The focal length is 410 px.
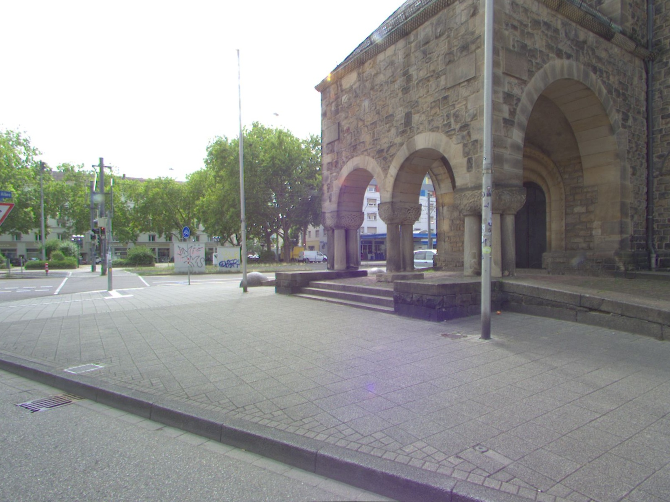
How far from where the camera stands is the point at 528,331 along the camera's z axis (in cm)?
628

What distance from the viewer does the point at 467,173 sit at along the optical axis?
8.74 metres

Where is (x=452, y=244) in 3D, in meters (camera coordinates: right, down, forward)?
(4.68, -0.25, 16.11)

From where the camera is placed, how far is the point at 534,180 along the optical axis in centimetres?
1396

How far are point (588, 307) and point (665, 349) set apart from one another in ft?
4.59

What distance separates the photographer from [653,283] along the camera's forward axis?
1003cm

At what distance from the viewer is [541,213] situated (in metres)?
14.0

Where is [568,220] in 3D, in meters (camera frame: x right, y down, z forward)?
(7.06, -0.88, 12.16)

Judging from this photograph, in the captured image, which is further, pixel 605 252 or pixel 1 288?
pixel 1 288

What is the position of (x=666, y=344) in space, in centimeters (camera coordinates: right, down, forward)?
(446, 121, 534)

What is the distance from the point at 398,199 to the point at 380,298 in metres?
3.14

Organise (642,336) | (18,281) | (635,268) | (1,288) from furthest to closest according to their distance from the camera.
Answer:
(18,281)
(1,288)
(635,268)
(642,336)

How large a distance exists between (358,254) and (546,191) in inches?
255

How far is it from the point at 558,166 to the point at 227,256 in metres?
23.6

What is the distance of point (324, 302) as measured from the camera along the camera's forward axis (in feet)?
34.5

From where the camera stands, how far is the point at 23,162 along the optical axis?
2885 inches

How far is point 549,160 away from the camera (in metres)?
12.7

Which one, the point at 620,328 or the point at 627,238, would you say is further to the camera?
the point at 627,238

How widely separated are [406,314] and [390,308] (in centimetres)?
82

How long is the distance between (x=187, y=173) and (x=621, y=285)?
79438 millimetres

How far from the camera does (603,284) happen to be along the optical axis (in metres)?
9.75

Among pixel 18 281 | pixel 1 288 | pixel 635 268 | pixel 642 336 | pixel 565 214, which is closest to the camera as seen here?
pixel 642 336

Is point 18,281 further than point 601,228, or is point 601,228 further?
point 18,281
